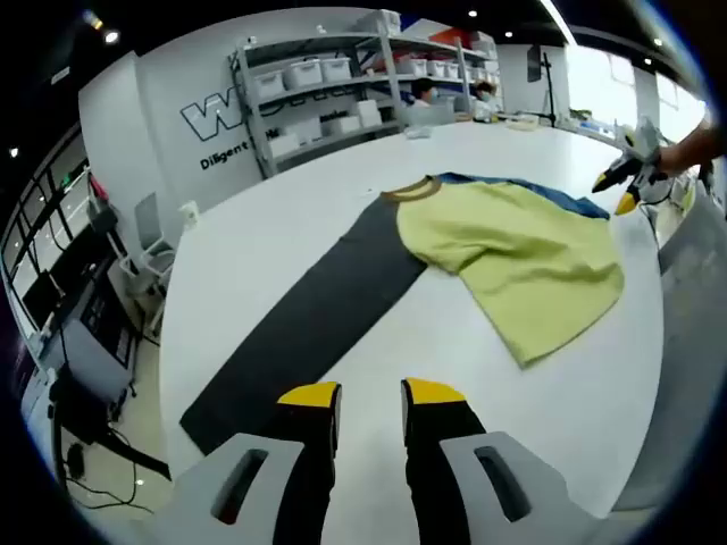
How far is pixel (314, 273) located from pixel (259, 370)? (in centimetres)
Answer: 14.7
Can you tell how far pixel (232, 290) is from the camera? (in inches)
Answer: 12.7
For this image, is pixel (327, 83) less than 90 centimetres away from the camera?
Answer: Nope.
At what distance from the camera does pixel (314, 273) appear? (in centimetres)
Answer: 31.2
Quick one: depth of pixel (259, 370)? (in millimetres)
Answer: 206
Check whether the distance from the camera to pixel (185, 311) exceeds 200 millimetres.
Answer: Yep.
